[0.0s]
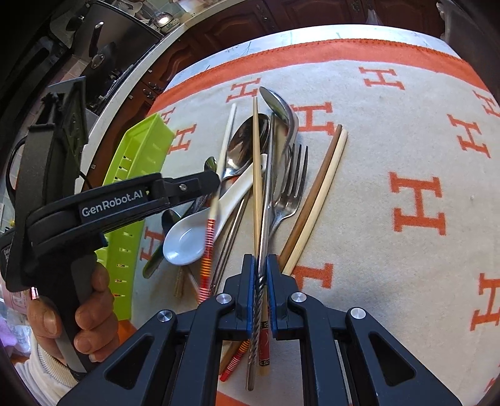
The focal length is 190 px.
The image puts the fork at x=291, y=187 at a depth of 14.5 cm.
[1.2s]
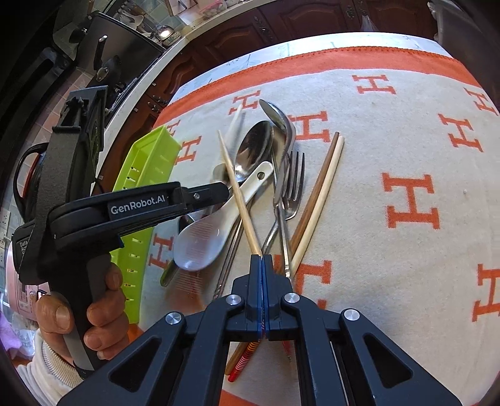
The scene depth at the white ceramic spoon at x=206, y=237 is 16.7 cm.
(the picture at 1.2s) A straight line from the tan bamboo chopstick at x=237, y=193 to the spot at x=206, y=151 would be 10.4 cm long.
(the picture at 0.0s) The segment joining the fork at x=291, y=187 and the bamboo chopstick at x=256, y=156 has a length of 3.8 cm.
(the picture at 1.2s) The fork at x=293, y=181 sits 15.9 cm from the camera.
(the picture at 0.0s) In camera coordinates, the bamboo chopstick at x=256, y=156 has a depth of 15.2 cm.
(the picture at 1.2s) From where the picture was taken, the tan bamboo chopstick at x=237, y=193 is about 17.1 cm away.
